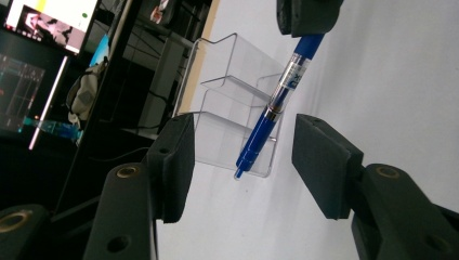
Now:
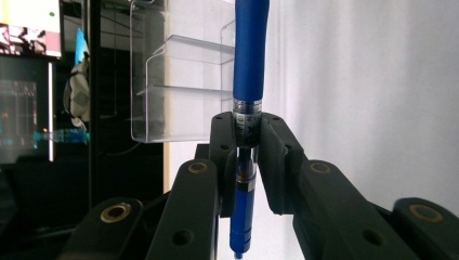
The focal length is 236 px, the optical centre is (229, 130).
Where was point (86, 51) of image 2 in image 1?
[106, 56]
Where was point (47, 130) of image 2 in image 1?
[38, 118]
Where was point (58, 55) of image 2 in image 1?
[76, 52]
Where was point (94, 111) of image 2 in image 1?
[96, 112]
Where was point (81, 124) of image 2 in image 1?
[77, 121]
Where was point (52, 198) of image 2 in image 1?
[14, 189]
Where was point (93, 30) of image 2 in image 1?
[120, 41]
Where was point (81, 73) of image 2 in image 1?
[95, 74]
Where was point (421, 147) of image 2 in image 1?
hidden
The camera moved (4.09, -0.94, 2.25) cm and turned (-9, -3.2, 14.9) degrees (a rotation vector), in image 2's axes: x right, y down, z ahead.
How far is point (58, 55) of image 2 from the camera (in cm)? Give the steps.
Match in image 1: (76, 52)
Lens distortion: small
Without the rotation = (76, 52) rotated by (9, 3.2, -14.9) degrees = (67, 55)
Parallax in x = 67 - 58 = 9 px, too small to triangulate
Depth by eye ≈ 141.9 cm
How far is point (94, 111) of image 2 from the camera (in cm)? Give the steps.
Match in image 1: (96, 112)
Lens distortion: small
Without the rotation = (96, 112) rotated by (9, 3.2, -14.9) degrees = (106, 108)
Parallax in x = 106 - 94 = 12 px
Pixels from centre = 106 - 229 = -123 px
Depth = (focal length · move right - pixels from centre · move ahead) / parallax = (236 · 4.09 - (-123) · 2.25) / 12 = (965.24 - (-276.75)) / 12 = 1241.99 / 12 = 103.5 cm
